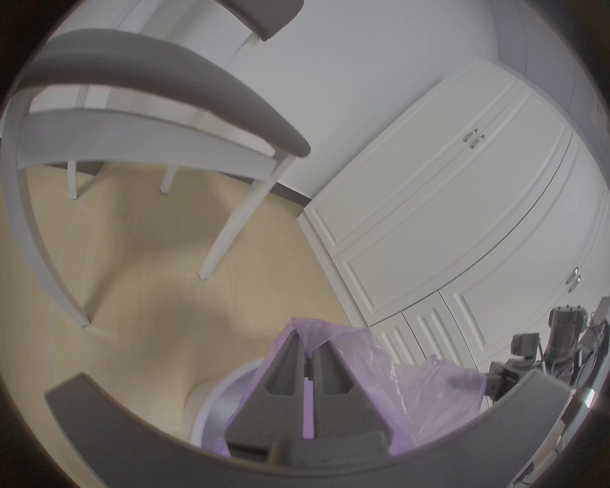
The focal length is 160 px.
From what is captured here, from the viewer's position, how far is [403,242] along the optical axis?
0.666 m

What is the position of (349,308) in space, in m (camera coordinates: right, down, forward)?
(0.235, 0.327, 0.804)

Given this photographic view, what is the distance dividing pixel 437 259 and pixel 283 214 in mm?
861

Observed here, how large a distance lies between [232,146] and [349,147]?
1.110 metres

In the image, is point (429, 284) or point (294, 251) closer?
point (429, 284)

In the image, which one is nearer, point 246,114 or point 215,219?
point 246,114

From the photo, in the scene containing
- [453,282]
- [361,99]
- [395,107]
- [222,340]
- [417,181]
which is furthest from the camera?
[395,107]

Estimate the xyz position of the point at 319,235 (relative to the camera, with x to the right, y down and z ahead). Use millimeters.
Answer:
(91, -58, 973)

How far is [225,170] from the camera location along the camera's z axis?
184 millimetres

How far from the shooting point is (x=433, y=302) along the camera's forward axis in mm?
549

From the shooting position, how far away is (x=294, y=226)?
1036mm

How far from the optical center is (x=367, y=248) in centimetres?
77.5

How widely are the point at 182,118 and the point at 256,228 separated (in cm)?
62.3

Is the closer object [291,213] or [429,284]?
[429,284]

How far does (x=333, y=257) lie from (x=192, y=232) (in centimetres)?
68.1

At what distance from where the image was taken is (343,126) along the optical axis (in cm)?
86.8

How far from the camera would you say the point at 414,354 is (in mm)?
556

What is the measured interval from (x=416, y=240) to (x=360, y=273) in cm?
30.8

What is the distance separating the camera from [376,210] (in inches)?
30.06

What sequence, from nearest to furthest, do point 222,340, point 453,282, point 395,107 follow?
point 222,340, point 453,282, point 395,107

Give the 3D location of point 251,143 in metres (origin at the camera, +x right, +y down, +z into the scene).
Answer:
(-0.275, -0.533, 0.757)

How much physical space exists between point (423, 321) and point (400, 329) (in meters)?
0.107

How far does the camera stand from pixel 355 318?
30.51 inches
